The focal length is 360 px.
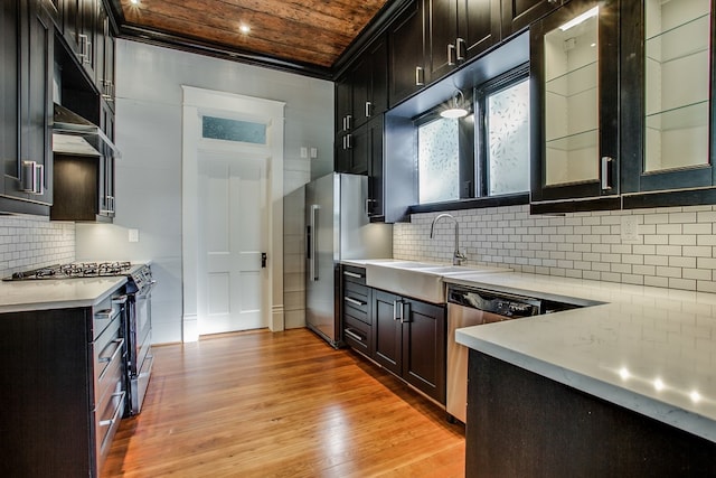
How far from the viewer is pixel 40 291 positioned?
1.74 metres

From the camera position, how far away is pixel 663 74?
1.52m

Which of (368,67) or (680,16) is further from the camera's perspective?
(368,67)

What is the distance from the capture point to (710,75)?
1.37 metres

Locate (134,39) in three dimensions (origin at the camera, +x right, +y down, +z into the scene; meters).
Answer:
(-2.26, -2.01, 3.68)

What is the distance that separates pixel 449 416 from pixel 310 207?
267 cm

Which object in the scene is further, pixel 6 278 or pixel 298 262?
pixel 298 262

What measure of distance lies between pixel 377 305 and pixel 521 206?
1342mm

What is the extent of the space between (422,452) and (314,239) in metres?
2.53

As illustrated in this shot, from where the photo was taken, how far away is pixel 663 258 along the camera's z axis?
1.80 metres

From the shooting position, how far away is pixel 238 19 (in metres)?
3.53

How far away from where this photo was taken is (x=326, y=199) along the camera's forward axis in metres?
3.79

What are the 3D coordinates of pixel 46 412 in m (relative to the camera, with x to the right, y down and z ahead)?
(-1.30, 0.72, 1.52)

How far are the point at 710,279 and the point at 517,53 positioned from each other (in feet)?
5.31

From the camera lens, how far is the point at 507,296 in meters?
1.86

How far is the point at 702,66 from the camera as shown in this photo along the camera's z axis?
141cm

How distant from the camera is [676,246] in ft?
5.76

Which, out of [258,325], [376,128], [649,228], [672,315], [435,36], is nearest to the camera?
[672,315]

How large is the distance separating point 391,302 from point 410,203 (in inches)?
48.9

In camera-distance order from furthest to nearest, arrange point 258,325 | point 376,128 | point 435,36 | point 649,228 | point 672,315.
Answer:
point 258,325, point 376,128, point 435,36, point 649,228, point 672,315

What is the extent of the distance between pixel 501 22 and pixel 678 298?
1735 mm

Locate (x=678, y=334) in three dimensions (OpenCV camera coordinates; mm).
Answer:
(833, 247, 944)

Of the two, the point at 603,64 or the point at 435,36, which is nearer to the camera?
the point at 603,64
